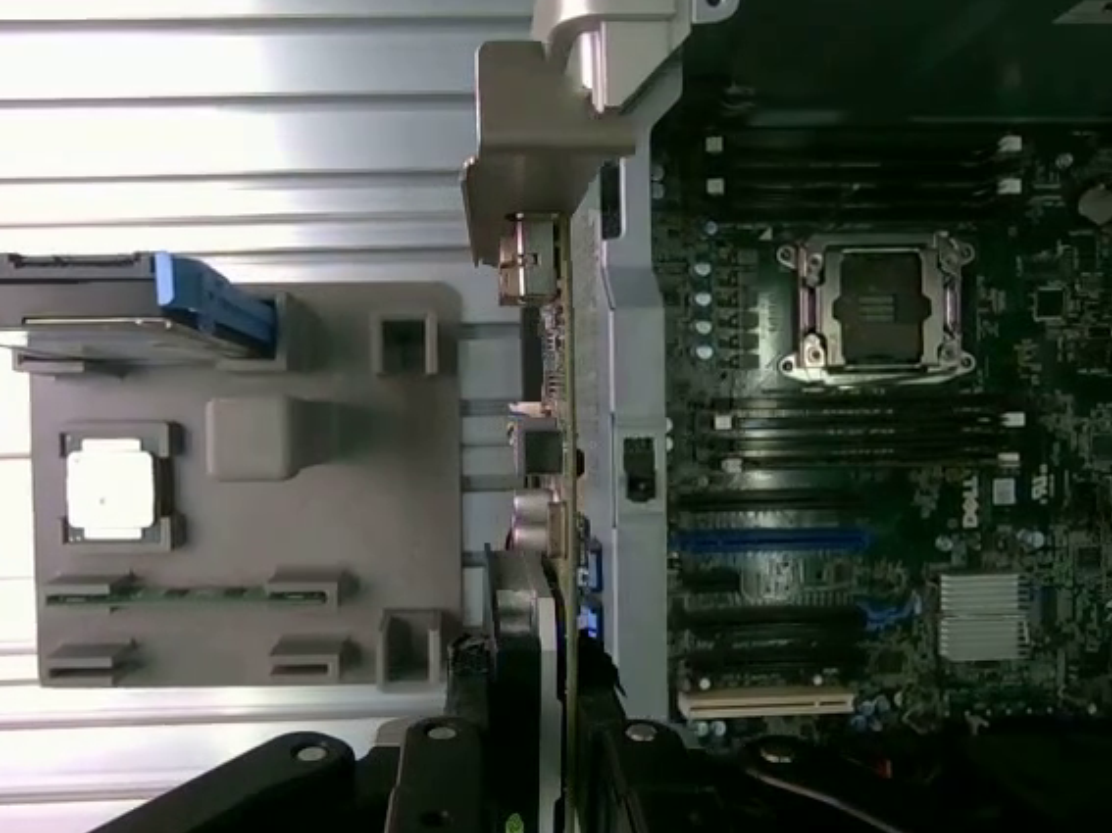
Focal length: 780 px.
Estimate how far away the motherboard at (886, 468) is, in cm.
39.9
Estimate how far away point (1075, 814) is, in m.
0.31
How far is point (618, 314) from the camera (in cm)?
23.6
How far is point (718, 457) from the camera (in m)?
0.39
